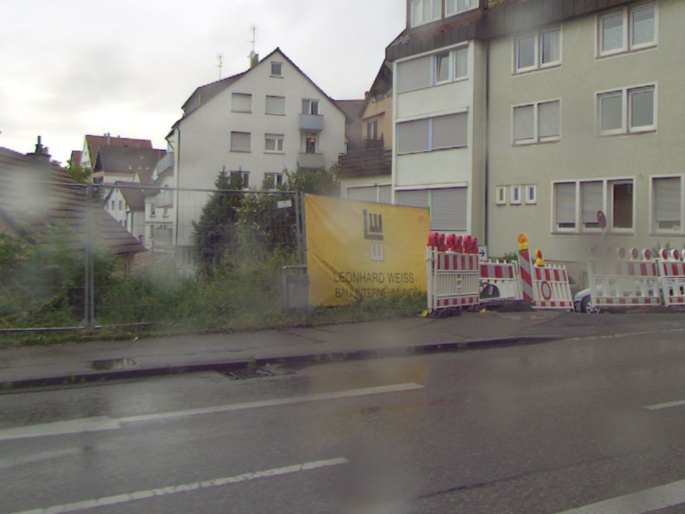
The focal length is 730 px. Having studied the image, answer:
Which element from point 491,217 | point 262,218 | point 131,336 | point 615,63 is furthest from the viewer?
point 262,218

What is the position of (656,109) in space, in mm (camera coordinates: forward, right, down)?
(24276, 10446, -4725)

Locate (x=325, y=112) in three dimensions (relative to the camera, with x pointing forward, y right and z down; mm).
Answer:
(53993, -1290, -10405)

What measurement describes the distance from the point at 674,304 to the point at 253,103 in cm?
4053

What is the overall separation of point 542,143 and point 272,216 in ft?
62.3

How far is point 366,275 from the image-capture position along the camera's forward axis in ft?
42.2

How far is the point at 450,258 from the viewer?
42.6 ft

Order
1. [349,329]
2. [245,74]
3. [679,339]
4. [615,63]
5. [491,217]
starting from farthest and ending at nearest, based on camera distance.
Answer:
[245,74], [491,217], [615,63], [679,339], [349,329]

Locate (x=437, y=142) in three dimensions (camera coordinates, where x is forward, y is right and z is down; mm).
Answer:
(31406, 4107, -4758)

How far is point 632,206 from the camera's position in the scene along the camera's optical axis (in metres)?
25.0

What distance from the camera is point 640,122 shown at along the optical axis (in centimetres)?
2486

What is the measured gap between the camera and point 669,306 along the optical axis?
49.8 ft

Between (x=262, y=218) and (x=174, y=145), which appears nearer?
(x=262, y=218)

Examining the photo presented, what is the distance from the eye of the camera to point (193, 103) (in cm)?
5052

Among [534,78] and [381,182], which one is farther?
[381,182]

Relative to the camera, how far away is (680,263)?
52.7 ft

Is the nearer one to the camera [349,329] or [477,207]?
[349,329]

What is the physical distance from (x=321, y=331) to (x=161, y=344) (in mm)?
2825

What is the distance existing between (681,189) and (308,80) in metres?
34.2

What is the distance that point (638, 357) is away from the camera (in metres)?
15.2

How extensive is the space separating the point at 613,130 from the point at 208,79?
34.6 m

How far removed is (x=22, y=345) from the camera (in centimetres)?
879

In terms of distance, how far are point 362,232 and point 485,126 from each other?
18.7m
